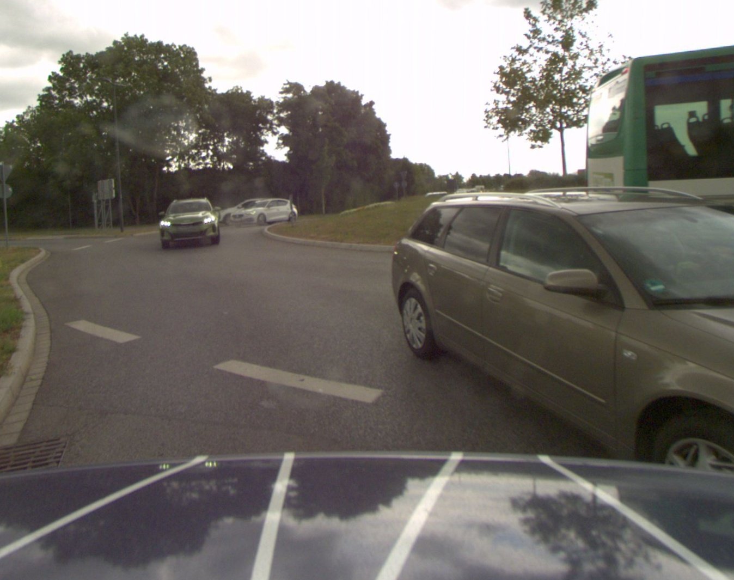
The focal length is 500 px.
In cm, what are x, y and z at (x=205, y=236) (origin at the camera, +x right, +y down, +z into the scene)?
(-498, -159, 1449)

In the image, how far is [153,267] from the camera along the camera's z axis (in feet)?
37.6

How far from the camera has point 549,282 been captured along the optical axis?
12.0 ft

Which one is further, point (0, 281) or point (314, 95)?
point (314, 95)

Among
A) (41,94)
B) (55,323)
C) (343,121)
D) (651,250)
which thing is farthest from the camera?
(343,121)

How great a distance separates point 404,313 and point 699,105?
6.49 metres

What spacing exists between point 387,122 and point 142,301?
191 ft

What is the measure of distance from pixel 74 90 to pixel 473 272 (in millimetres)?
42890

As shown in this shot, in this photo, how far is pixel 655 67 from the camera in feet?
20.1

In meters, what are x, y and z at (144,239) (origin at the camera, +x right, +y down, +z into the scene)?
(-9.80, -2.09, 20.42)

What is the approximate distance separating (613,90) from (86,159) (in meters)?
37.8

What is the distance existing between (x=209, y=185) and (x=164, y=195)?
4963 mm

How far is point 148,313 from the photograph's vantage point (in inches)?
279

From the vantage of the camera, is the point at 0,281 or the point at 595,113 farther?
the point at 0,281

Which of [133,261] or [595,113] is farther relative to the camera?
[133,261]

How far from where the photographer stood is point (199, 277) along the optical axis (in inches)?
395

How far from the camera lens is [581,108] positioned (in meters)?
6.39

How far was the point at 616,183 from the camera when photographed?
6.39 m

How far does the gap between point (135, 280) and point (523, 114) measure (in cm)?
1522

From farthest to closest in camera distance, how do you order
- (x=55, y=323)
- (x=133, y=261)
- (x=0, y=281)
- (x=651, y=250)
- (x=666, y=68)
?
(x=133, y=261) > (x=0, y=281) > (x=55, y=323) > (x=666, y=68) > (x=651, y=250)

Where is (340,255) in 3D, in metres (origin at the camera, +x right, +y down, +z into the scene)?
(-0.72, -0.83, 12.04)

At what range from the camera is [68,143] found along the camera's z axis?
118 feet

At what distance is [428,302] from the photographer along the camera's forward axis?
409cm
